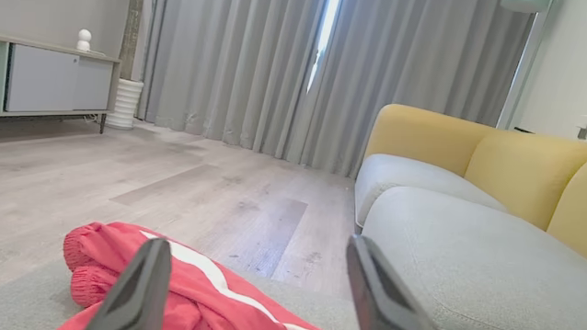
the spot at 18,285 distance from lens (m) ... 0.38
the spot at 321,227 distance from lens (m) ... 2.15
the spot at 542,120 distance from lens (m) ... 2.82
